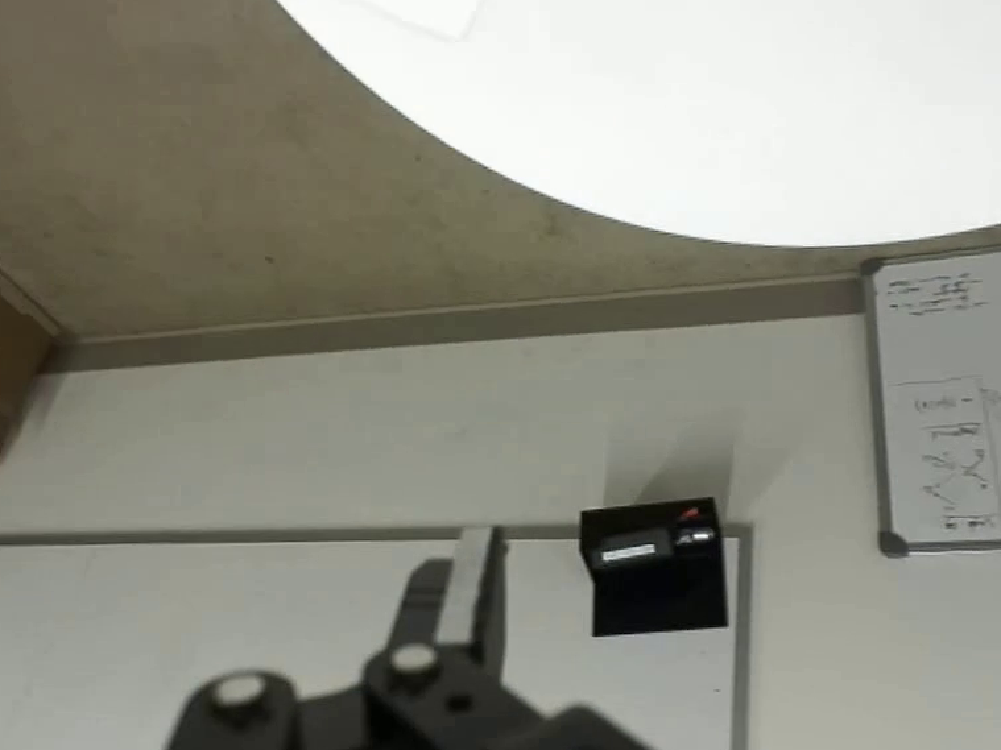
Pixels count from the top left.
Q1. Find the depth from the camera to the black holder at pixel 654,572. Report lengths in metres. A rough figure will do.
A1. About 1.46 m.

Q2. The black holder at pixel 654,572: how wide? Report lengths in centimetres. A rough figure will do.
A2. About 20 cm.

